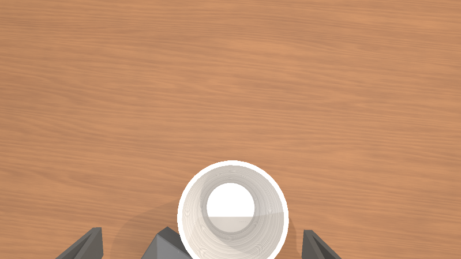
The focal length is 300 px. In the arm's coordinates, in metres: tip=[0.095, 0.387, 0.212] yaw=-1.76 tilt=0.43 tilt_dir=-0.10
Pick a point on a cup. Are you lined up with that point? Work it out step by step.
Cup: pixel (232, 213)
Going straight down, the gripper lands at: (214, 213)
Gap right in the image ≈ 0.017 m
Gap up in the image ≈ 0.000 m
Image right, in the arm's axes = (cos(yaw), sin(yaw)) = (cos(-1.76), sin(-1.76)) = (-0.188, -0.982)
Image up, in the arm's axes = (-sin(yaw), cos(yaw)) = (0.982, -0.188)
Move = gap right · image right + gap up · image up = 0.017 · (-0.188, -0.982) + 0.000 · (0.982, -0.188) = (-0.003, -0.017) m
Goal = tip + move = (0.095, 0.387) + (-0.003, -0.017) = (0.092, 0.370) m
Length of the move = √((-0.003)² + (-0.017)²) = 0.017 m
Lined up (within 0.02 m)? 0.017 < 0.02, so yes
